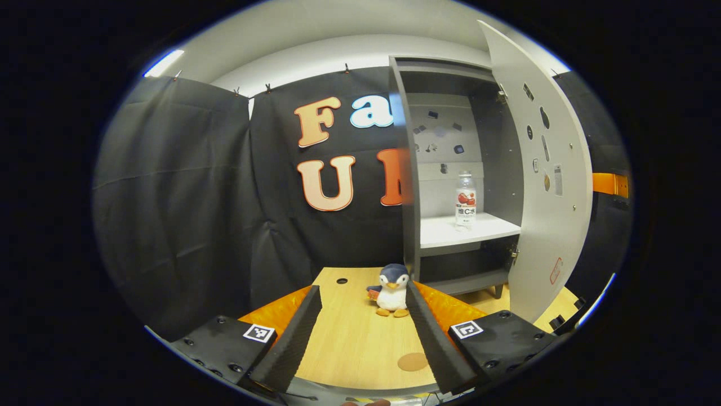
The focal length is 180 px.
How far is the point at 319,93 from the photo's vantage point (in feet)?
2.859

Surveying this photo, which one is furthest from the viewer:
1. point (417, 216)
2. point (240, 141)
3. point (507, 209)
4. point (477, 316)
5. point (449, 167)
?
point (240, 141)

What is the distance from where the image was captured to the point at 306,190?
0.964 m

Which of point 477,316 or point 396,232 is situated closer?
point 477,316

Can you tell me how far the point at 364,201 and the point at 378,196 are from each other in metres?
0.078

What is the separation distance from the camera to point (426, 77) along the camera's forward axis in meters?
0.434

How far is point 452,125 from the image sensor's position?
65.1 cm

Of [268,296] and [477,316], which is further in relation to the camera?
[268,296]

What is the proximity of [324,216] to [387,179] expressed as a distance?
40.8cm

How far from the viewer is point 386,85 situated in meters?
0.835

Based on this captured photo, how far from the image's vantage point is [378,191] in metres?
0.909

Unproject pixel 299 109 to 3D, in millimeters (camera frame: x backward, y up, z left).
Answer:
(-894, 651, 384)

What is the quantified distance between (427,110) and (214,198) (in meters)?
1.084

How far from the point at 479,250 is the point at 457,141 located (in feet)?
1.859

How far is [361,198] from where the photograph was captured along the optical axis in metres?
0.929

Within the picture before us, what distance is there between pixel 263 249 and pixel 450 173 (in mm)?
1043

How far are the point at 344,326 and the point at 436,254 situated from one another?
51.0cm

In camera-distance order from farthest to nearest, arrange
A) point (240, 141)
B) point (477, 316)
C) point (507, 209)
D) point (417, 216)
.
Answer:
point (240, 141), point (507, 209), point (417, 216), point (477, 316)

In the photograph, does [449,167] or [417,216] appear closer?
[417,216]

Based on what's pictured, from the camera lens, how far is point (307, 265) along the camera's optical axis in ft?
3.549

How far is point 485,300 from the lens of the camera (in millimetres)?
502

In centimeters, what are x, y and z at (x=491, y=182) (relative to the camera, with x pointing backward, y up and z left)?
(-60.0, 10.9, -51.7)

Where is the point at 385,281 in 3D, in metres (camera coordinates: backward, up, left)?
(-0.552, -0.282, -0.071)
